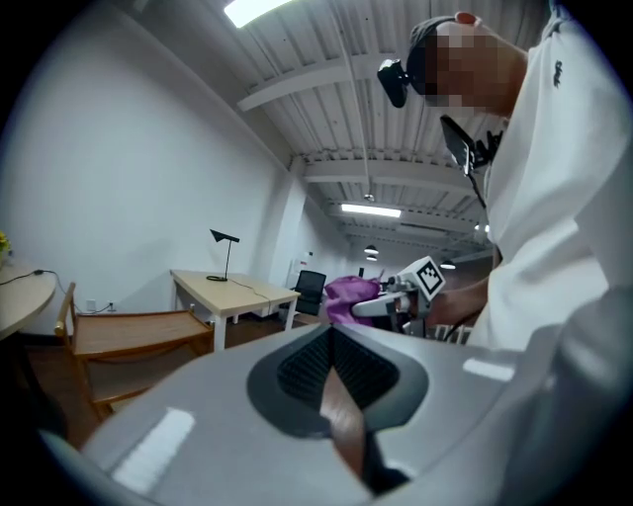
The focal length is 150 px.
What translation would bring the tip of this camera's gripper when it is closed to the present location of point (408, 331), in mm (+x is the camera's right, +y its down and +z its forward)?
(153, 93, 115)

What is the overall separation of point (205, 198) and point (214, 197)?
0.112 meters

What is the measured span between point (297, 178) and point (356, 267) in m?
3.956

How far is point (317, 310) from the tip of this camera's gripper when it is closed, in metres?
2.178

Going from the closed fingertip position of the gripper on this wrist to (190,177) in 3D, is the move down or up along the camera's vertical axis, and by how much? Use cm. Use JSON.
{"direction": "up", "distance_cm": 78.9}

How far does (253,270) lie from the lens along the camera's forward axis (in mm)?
2215

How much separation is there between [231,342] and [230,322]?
1.528 feet

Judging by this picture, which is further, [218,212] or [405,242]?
[405,242]

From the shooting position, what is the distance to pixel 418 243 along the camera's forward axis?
15.196 feet

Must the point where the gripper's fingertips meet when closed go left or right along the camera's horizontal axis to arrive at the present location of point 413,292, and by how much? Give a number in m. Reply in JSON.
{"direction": "right", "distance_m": 0.165}

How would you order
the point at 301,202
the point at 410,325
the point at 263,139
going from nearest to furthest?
1. the point at 410,325
2. the point at 263,139
3. the point at 301,202

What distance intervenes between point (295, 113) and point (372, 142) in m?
1.168

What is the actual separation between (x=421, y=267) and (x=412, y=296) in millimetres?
58

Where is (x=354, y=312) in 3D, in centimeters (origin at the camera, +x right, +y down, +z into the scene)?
(5.8, 10.3, 23.1)

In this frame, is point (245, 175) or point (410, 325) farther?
point (245, 175)

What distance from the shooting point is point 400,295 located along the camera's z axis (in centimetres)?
24.0

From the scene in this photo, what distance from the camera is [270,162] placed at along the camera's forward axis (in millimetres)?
2116

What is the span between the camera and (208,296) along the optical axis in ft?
2.722

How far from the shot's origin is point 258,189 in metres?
2.029

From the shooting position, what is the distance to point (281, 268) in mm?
2503

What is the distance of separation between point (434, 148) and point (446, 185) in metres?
0.571

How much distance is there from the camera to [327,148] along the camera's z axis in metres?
2.196

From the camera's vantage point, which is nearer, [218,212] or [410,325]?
[410,325]

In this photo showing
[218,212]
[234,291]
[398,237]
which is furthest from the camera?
[398,237]

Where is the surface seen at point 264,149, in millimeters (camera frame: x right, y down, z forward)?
(-806, -1490, 1890)

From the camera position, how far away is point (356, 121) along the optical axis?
1539 millimetres

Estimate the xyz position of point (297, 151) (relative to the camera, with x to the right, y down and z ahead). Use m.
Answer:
(-0.393, -1.772, 2.379)
